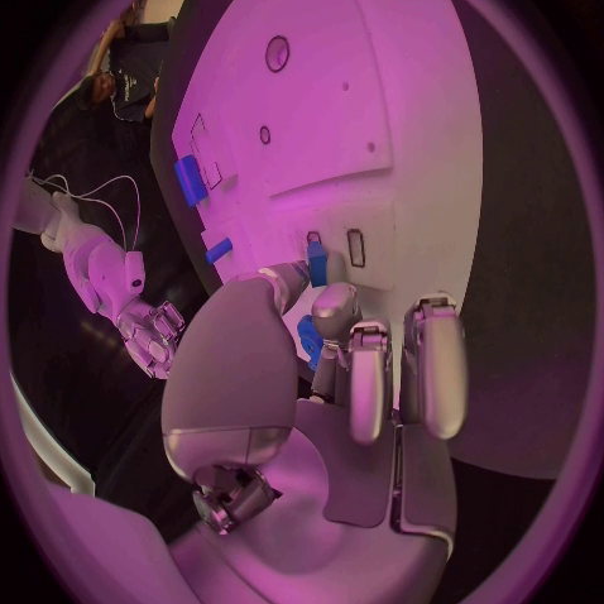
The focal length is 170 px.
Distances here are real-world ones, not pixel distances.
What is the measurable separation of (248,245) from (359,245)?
6.24 inches

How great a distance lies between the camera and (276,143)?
0.109 metres

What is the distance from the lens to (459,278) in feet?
0.271

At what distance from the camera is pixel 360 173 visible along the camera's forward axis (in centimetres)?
9.3

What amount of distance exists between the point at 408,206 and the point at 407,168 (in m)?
0.018

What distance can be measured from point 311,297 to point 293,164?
0.116 meters

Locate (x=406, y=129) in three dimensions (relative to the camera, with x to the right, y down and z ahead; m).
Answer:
(0.055, -0.073, 0.063)

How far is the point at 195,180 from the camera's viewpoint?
19.7cm

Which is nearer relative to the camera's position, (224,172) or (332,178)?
(332,178)

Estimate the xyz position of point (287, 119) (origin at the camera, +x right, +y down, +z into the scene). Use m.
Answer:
(-0.011, -0.101, 0.093)

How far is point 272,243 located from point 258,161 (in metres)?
0.073

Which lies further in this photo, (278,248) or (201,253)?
(201,253)

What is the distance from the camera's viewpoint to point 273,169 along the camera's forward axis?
0.124m

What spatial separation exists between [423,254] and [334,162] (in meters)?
0.074

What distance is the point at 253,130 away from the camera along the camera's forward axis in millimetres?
113

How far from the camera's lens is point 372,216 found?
0.323 ft

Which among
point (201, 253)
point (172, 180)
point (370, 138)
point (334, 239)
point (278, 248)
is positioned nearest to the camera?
point (370, 138)

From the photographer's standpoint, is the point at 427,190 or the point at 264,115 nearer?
the point at 427,190

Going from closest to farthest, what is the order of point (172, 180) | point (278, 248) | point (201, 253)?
point (278, 248), point (172, 180), point (201, 253)

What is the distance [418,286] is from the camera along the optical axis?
4.16 inches

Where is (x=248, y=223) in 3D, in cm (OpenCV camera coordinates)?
(-6.6, -7.8, 19.8)

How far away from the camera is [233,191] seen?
0.605 feet
